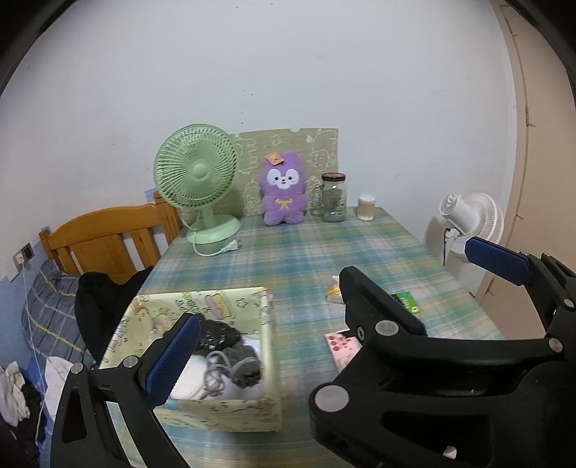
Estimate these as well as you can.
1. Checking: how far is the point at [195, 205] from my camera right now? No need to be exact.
0.51 m
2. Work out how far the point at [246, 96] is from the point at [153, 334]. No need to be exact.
0.66 m
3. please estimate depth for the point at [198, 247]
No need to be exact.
0.58 m
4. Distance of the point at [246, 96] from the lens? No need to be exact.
0.55 m
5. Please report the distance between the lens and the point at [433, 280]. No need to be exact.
0.39 m
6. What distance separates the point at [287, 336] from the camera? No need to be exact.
0.32 m
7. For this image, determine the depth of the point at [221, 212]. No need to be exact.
0.73 m
